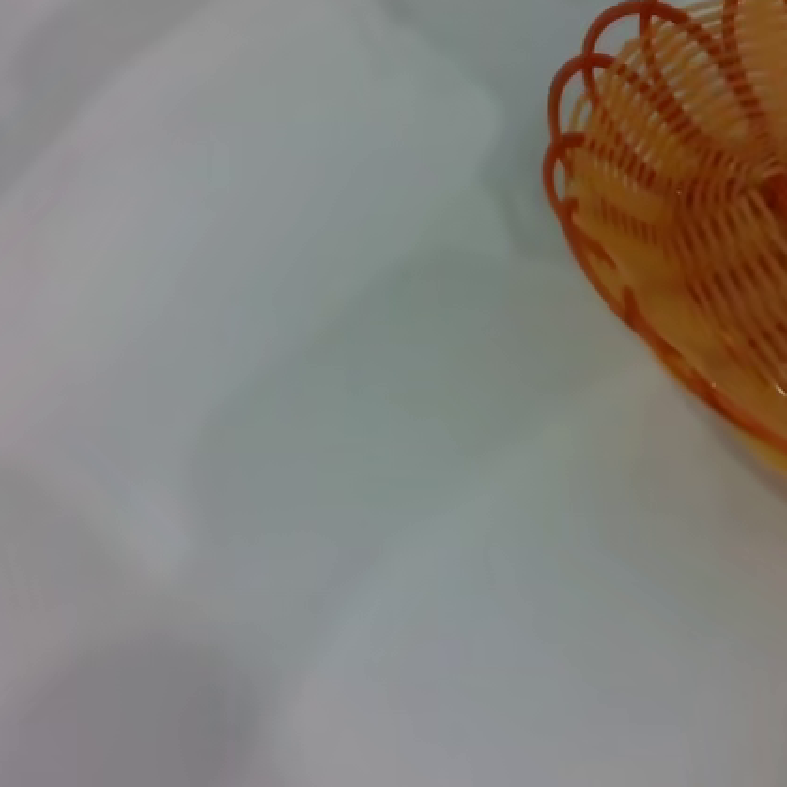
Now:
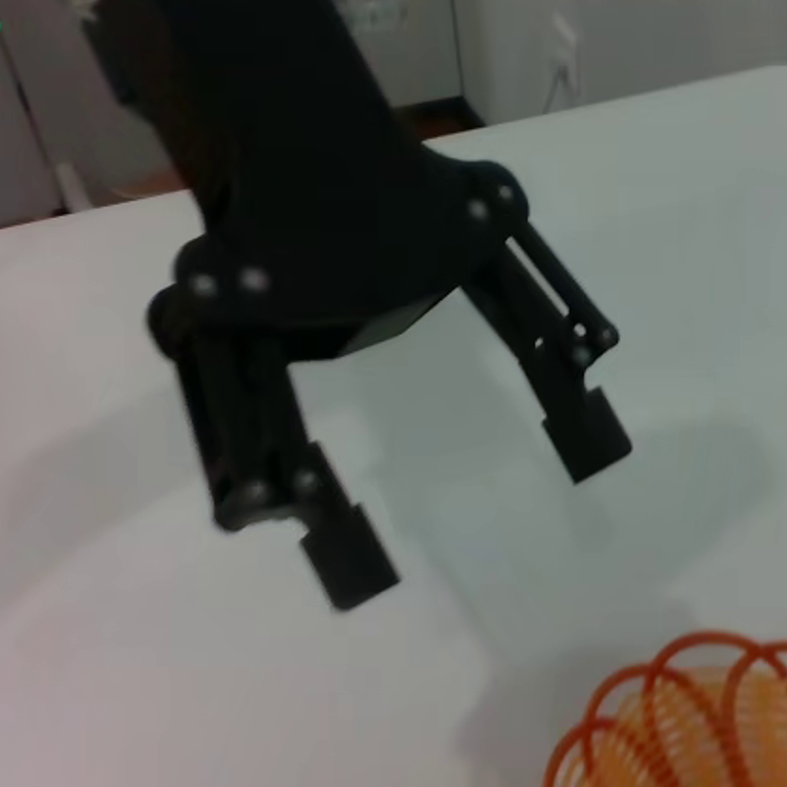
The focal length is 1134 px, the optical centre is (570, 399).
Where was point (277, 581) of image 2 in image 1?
[277, 80]
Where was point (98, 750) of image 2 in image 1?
[143, 240]
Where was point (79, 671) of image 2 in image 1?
[109, 186]
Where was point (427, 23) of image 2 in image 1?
out of view
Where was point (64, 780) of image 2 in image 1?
[118, 268]
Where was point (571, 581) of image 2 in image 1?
[568, 19]
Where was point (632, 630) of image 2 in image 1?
hidden
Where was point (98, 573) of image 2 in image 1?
[105, 108]
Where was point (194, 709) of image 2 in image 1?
[224, 193]
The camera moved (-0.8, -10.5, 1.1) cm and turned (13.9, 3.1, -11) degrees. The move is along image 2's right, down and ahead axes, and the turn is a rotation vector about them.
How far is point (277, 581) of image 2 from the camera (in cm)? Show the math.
Same point in image 1: (277, 80)
Lens distortion: small
Corrected for the turn = (277, 80) rotated by (-13.9, -3.1, 11) degrees = (264, 305)
Parallax in y = 305 - 581 = -276 px
Pixels from centre = 305 - 399 = -94 px
Depth = (focal length * move down - pixels from centre * move ahead) / parallax = (1134 * (-10.5) - (-94) * 1.1) / (-276) = (-11907 - (-103.4)) / (-276) = -11803.6 / (-276) = 42.8 cm
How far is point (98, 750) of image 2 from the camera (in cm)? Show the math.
Same point in image 1: (143, 240)
Lens distortion: small
Corrected for the turn = (143, 240) rotated by (-13.9, -3.1, 11) degrees = (90, 429)
Parallax in y = 429 - 750 = -321 px
Pixels from centre = 429 - 399 = 30 px
Depth = (focal length * move down - pixels from centre * move ahead) / parallax = (1134 * (-10.5) - 30 * 1.1) / (-321) = (-11907 - 33) / (-321) = -11940 / (-321) = 37.2 cm
